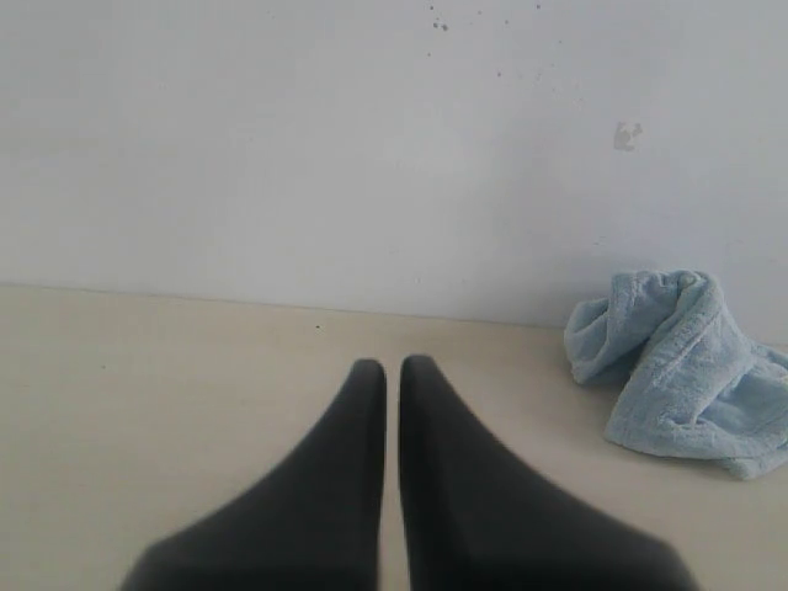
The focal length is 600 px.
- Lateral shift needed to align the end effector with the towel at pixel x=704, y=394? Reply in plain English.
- Should be 24.4 cm to the right.
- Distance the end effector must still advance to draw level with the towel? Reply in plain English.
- About 31.5 cm, forward only.
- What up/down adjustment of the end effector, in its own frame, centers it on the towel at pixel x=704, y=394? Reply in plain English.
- It's 19.0 cm down in the gripper's frame.
